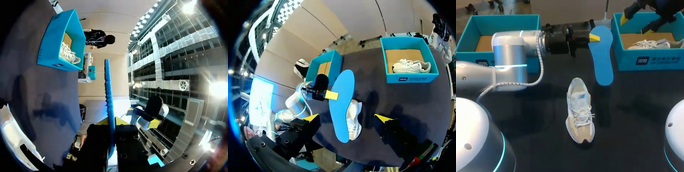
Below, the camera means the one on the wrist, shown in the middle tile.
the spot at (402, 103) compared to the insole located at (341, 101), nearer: The insole located at (341, 101).
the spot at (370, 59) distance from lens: 57 cm.
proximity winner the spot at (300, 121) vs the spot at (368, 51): The spot at (300, 121).
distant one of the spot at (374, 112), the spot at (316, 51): The spot at (316, 51).
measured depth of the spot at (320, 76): 30 cm.
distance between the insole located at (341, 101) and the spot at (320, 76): 16 cm.
